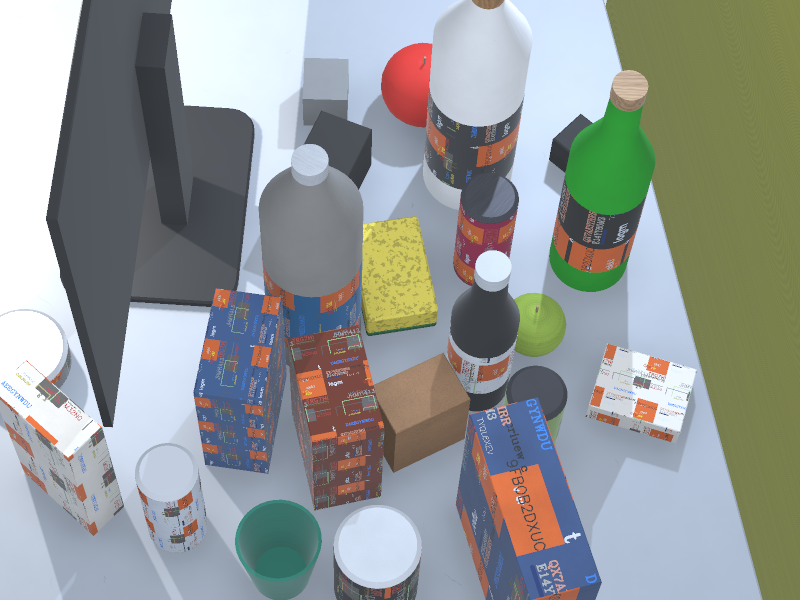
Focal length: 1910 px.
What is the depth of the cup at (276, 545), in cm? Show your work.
Actual size ≈ 8.2 cm
Edges: (259, 590), (293, 502)
Size in the image = sqrt((293 - 259)^2 + (590 - 502)^2) = 94 px
Distance from the camera = focal length * actual size / size in the image = 1910 * 8.2 / 94 = 166.6 cm
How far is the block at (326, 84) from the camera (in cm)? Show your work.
Actual size ≈ 5.4 cm
Edges: (326, 58), (326, 111)
Size in the image = 111 - 58 = 53 px
Distance from the camera = focal length * actual size / size in the image = 1910 * 5.4 / 53 = 194.6 cm
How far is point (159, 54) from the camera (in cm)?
161.2
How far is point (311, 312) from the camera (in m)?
1.678
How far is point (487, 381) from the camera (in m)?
1.718
